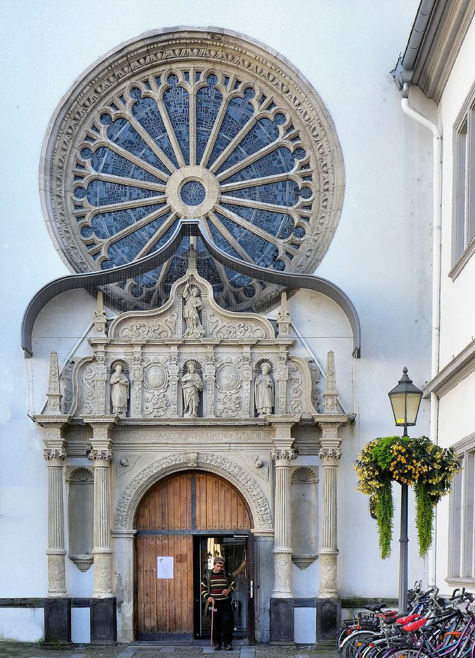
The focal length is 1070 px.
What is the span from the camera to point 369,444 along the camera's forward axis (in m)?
12.0

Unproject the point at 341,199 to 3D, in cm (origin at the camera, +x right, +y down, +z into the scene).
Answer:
(174, -217, 1781)

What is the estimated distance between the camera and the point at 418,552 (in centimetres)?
1697

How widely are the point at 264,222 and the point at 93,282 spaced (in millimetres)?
3220

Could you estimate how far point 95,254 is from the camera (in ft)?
59.8

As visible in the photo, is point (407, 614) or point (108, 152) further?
point (108, 152)

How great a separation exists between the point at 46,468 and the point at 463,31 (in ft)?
30.3

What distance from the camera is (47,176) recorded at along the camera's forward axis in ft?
58.9

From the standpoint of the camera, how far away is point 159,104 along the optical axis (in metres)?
18.5

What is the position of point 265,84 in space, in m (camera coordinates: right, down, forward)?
(0.48, -4.24, 18.47)

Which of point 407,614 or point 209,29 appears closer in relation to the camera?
point 407,614

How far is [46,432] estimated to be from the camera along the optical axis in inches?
671

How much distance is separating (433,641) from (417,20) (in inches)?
354

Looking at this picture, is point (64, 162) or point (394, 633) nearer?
point (394, 633)

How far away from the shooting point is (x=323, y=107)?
1792 centimetres

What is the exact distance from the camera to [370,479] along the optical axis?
468 inches

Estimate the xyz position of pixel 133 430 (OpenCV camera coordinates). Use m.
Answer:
(-1.68, 1.64, 17.19)

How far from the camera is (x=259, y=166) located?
18484mm

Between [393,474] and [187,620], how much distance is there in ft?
21.9

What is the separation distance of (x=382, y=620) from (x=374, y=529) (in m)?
4.94

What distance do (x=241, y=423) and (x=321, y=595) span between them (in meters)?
2.96
